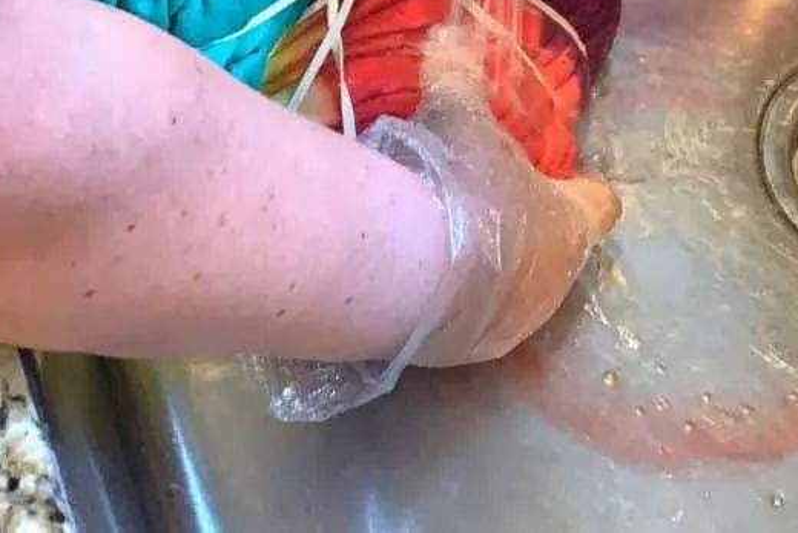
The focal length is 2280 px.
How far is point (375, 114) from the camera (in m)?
0.87
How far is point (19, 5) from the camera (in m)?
0.61
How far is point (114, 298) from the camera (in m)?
0.67
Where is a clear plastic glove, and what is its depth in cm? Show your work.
Pixel: (484, 234)
Opposite edges: (330, 417), (516, 143)
Size in pixels = √((516 - 330)² + (417 - 143)²) = 331 px
True size ≈ 12.4 cm
Distance = focal length · true size / size in pixels = 2280 · 12.4 / 331 = 85.4 cm
